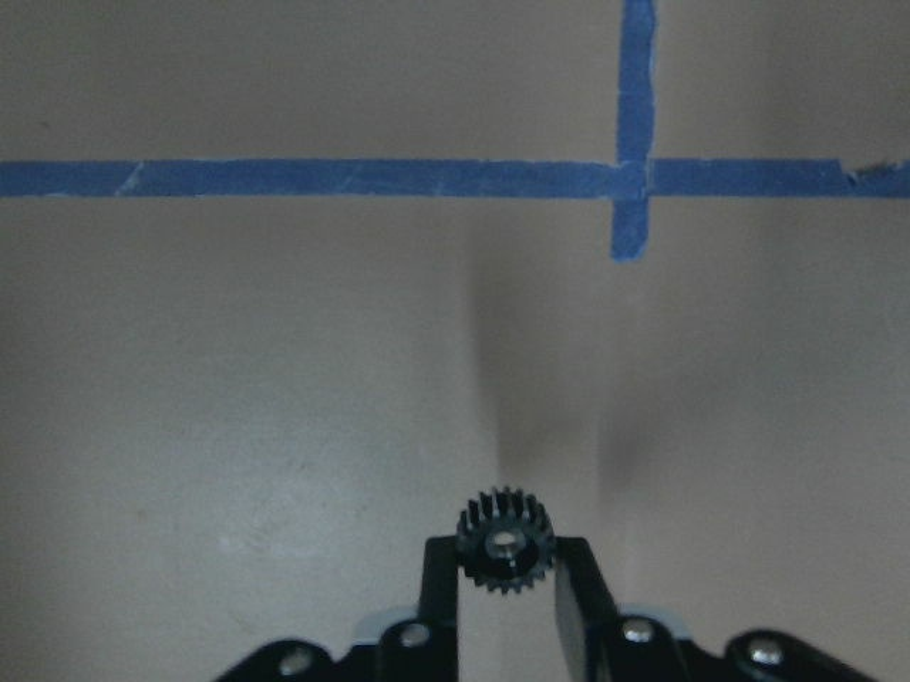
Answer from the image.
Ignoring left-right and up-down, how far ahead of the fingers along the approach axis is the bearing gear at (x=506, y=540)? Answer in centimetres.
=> 0.6 centimetres.
